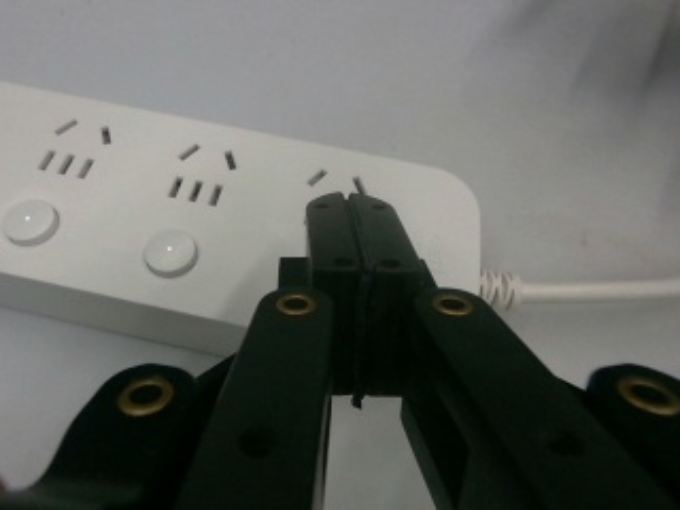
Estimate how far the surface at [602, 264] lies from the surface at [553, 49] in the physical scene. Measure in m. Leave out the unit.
0.127
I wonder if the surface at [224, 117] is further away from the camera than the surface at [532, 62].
No
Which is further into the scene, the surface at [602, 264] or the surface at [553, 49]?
surface at [553, 49]
